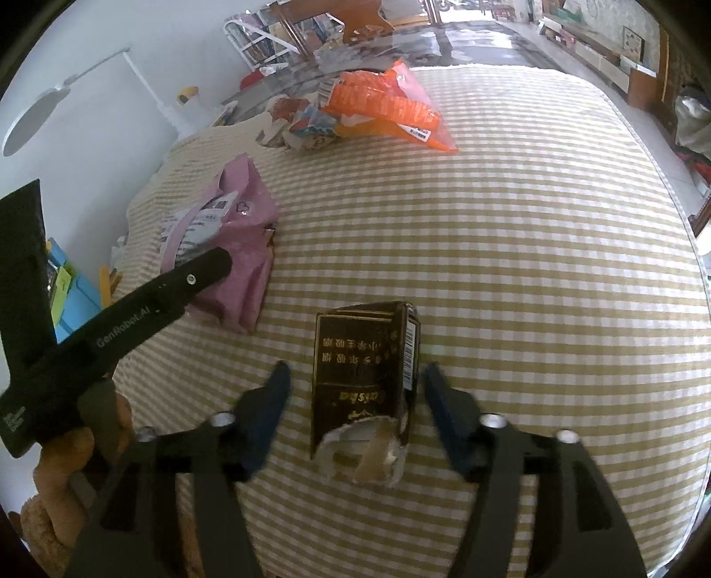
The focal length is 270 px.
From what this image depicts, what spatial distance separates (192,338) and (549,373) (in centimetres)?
25.6

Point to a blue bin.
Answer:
(71,303)

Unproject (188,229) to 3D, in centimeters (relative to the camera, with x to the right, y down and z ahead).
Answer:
(-10.5, -4.4, 14.5)

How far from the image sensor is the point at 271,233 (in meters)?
0.191

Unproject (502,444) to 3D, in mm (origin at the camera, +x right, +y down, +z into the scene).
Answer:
(41, 41, 61)

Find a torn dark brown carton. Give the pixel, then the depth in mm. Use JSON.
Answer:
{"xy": [362, 382], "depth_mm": 108}

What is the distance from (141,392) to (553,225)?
1.260 ft

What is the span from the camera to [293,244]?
0.650 feet

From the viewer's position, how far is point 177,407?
0.185 m

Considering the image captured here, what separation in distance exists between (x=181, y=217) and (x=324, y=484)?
0.189 m

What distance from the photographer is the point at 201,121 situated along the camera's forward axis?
1.400 ft

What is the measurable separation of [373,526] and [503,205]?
19.8 centimetres

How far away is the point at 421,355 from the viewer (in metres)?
0.133

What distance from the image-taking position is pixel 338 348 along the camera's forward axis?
0.115 m

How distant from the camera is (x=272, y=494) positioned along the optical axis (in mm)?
129

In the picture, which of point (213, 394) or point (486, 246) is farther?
point (213, 394)

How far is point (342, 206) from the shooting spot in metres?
0.194

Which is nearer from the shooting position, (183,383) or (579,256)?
(579,256)

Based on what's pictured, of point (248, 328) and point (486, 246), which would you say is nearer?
point (486, 246)
